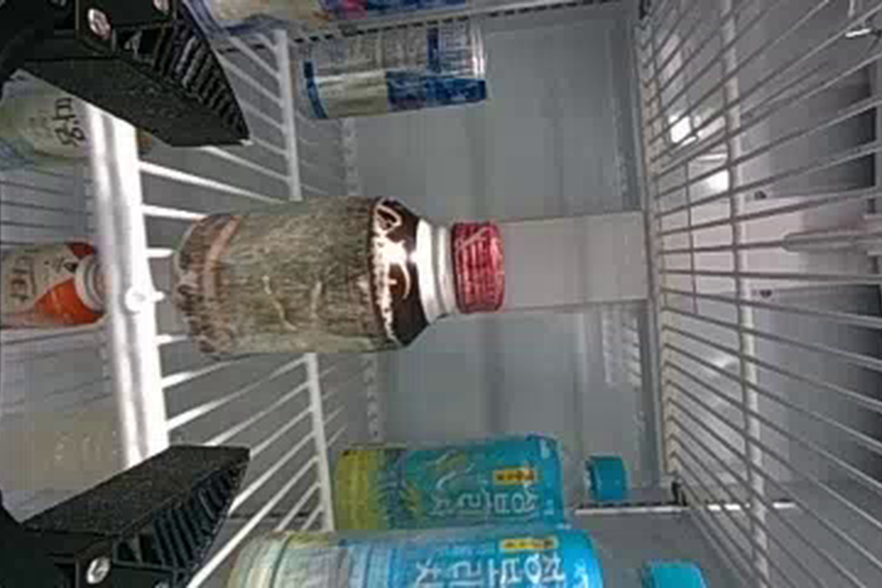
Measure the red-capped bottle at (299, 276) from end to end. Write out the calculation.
Actual span ≈ 12.9 cm
Edge pixels: (174, 281), (502, 269)
Apparent span = √((502 - 174)² + (281 - 269)²) = 328 px
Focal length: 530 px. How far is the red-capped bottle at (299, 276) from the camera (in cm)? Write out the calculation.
Distance from the camera = focal length · actual span / apparent span = 530 · 12.9 / 328 = 20.8 cm
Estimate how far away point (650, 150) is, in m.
0.481
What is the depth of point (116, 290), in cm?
19.0
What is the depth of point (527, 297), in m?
0.510
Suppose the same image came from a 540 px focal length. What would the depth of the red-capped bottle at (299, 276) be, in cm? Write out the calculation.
Distance from the camera = focal length · actual span / apparent span = 540 · 12.9 / 328 = 21.2 cm
